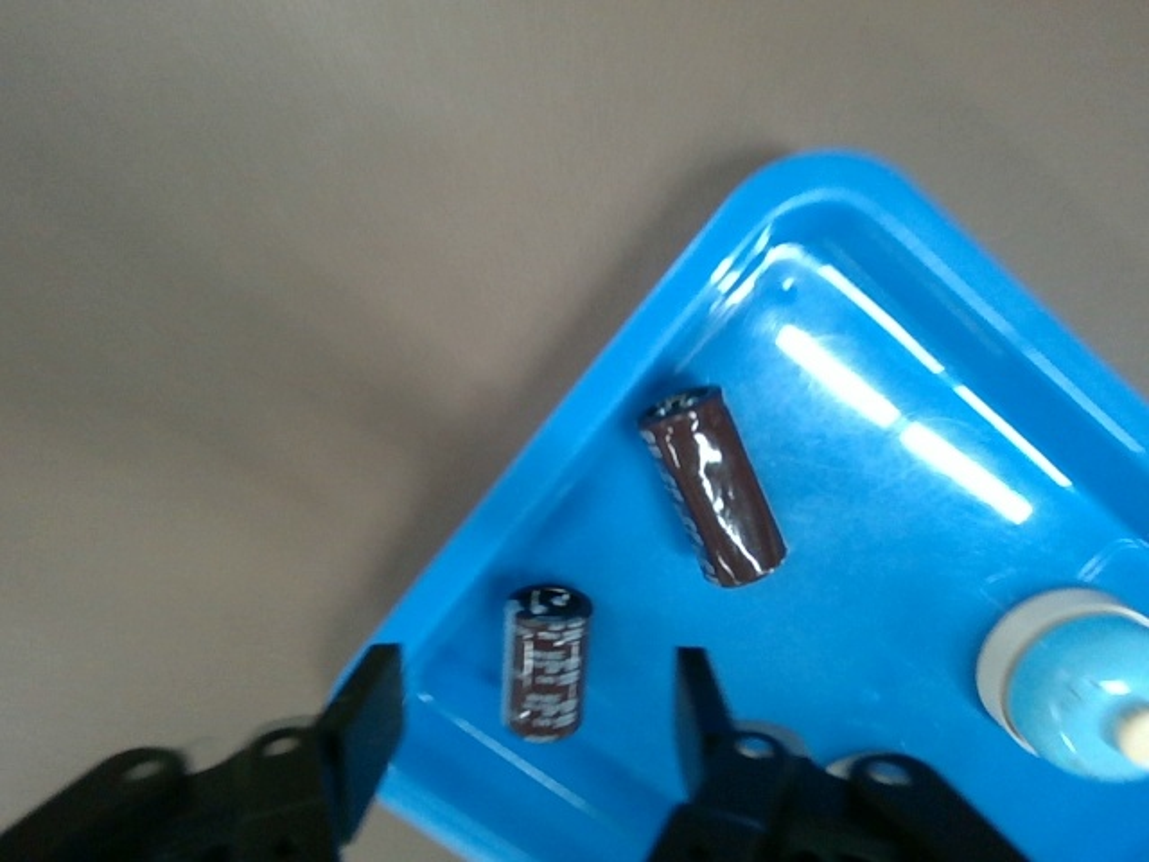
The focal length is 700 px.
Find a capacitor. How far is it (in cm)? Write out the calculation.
Pixel: (550, 659)
Endpoints: (541, 742), (549, 586)
Apparent size = sqrt((549 - 541)**2 + (742 - 586)**2) = 156 px
Actual size ~ 5.3 cm
Distance from the camera = focal length * actual size / apparent size = 700 * 5.3 / 156 = 23.8 cm
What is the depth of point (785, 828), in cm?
10.0
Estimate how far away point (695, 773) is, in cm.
12.1
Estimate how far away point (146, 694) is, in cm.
26.7
